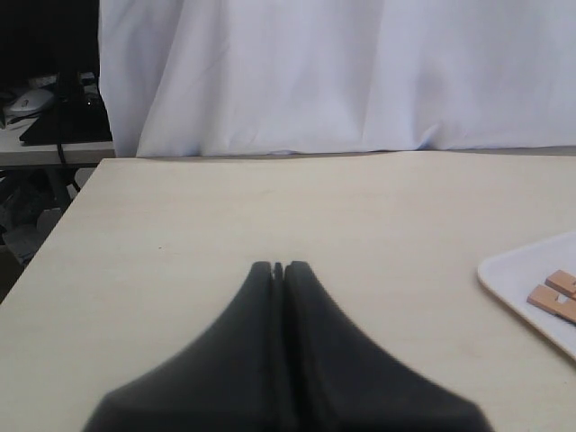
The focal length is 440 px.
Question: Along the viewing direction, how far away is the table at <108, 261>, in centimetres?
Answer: 46.8 centimetres.

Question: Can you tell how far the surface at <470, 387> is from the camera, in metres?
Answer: 0.316 metres.

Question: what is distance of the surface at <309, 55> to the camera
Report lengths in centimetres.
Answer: 61.7 centimetres.

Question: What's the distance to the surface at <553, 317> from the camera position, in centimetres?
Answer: 37.2 centimetres.

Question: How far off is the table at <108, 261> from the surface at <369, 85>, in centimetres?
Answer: 41.4 centimetres.

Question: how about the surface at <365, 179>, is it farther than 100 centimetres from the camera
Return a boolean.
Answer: False

